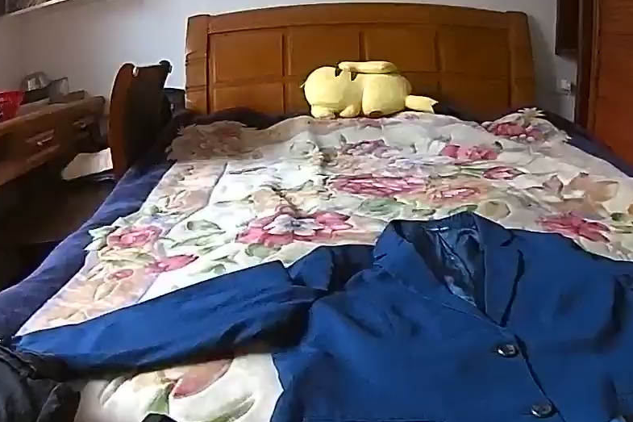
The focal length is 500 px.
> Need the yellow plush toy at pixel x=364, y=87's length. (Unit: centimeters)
That's around 37.3 cm.
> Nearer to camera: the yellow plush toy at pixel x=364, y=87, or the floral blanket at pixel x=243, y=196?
the floral blanket
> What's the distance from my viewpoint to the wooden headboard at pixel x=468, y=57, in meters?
The depth is 1.874 m.
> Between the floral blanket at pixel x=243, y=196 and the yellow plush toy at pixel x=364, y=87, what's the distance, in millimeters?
I get 800 mm.
